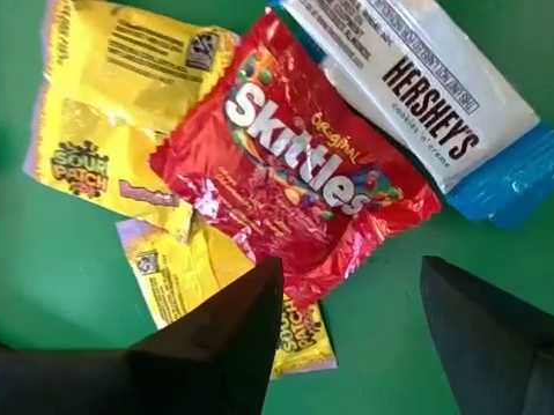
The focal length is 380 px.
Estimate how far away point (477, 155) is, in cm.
10.2
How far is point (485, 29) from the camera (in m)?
0.108
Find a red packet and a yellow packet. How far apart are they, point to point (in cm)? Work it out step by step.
Red packet: pixel (293, 177), depth ~ 12.0 cm
Yellow packet: pixel (137, 63), depth ~ 12.6 cm
Difference across the image ~ 6.6 cm
Depth difference = 12.6 - 12.0 = 0.6 cm
Distance = sqrt(difference across the image**2 + depth difference**2) = sqrt(6.6**2 + 0.6**2) = 6.6 cm
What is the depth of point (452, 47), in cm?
9.7
